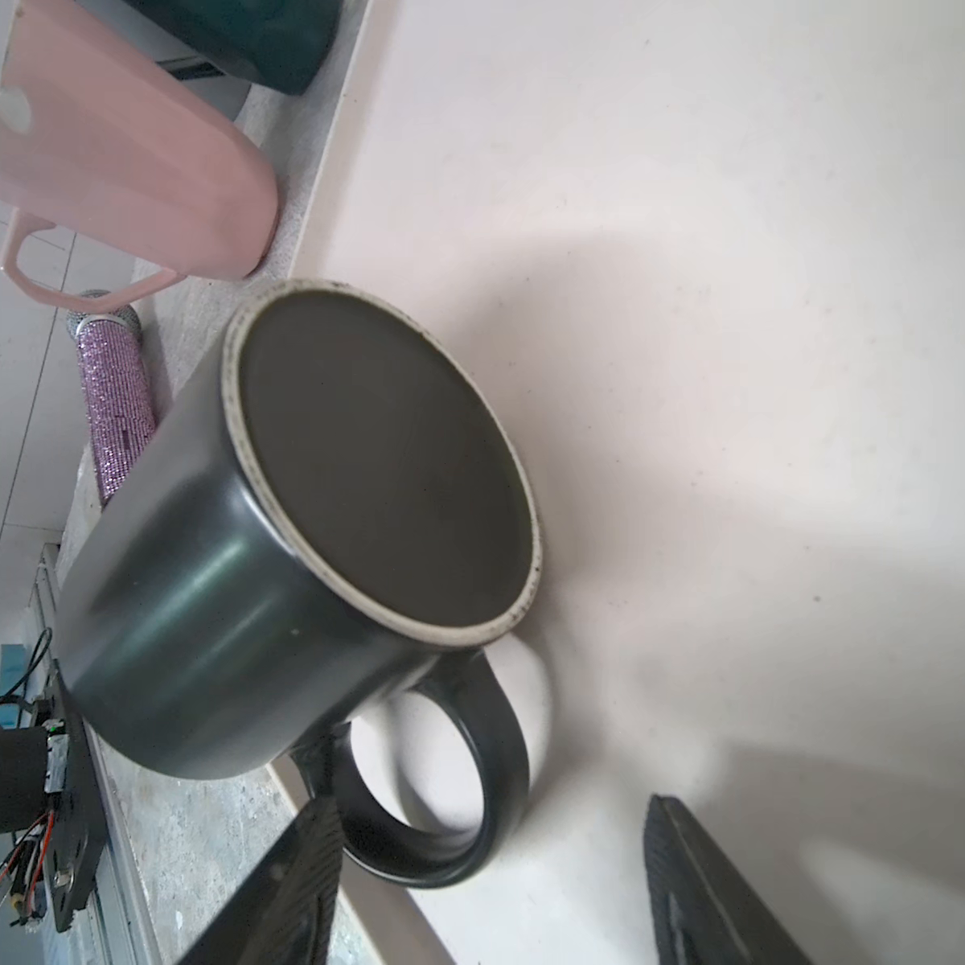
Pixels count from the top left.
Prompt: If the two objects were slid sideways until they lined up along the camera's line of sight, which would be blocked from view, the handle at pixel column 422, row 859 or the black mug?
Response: the handle

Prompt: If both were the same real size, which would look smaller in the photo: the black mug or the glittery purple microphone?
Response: the glittery purple microphone

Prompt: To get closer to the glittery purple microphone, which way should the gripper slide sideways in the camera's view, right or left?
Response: left

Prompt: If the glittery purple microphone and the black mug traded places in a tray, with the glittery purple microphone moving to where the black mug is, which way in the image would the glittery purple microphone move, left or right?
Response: right

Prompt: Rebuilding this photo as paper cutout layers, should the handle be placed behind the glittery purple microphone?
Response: no

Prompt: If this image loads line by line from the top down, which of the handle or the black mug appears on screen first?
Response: the black mug

